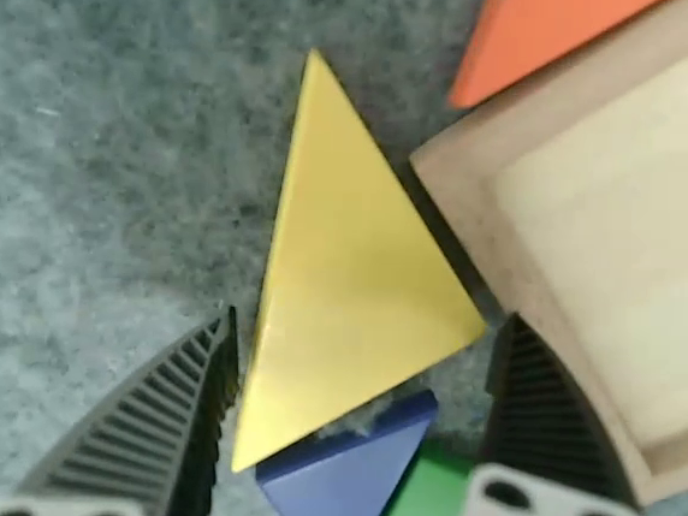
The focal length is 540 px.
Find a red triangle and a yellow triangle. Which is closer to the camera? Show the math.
Red triangle: at (546, 7), depth ≈ 9.5 cm
Yellow triangle: at (367, 306), depth ≈ 11.9 cm
Depths: 9.5 < 11.9
Closer to the camera: red triangle
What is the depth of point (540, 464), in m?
0.080
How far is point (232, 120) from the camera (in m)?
0.108
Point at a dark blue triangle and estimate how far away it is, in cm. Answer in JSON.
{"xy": [330, 486], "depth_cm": 14.1}
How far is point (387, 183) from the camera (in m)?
0.109
